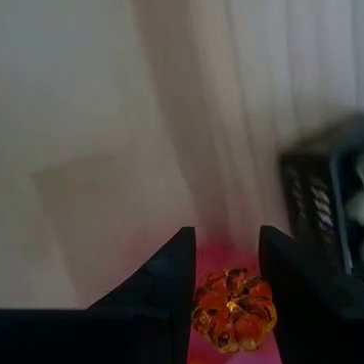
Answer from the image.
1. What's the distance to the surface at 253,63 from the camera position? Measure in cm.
about 18.7 cm
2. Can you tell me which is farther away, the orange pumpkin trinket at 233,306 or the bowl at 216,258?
the bowl
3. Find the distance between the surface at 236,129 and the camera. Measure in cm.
about 19.0 cm
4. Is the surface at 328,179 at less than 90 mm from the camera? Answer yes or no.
no
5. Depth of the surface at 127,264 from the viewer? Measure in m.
about 0.176 m
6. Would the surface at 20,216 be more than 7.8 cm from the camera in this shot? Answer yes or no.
yes
